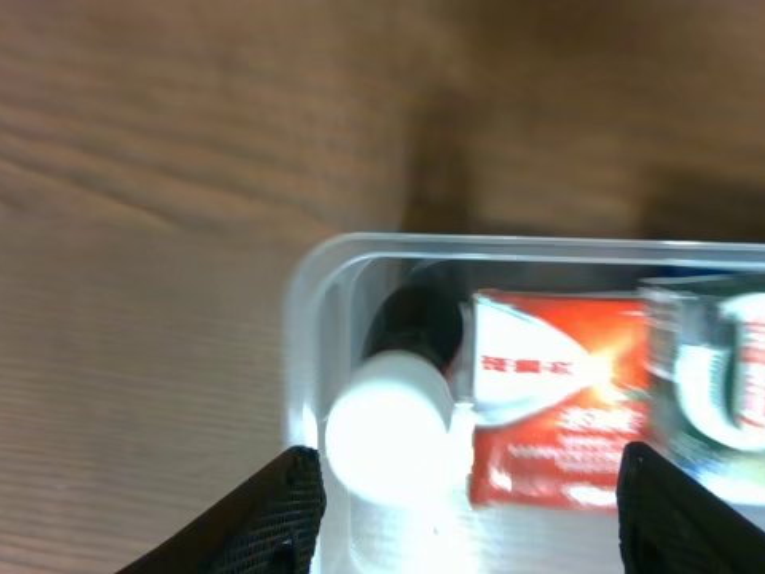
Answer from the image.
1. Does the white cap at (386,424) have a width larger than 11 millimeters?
yes
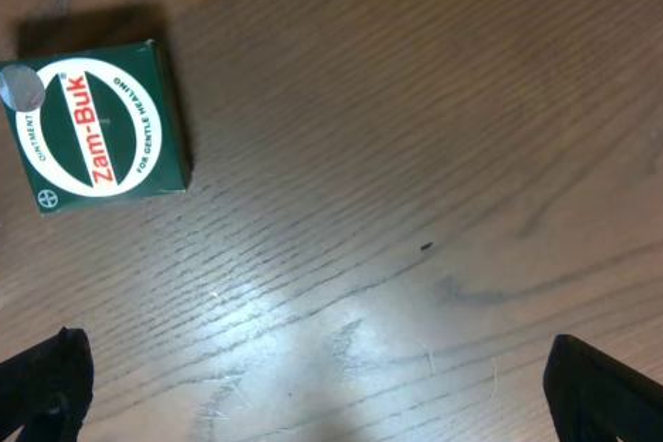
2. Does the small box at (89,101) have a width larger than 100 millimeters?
no
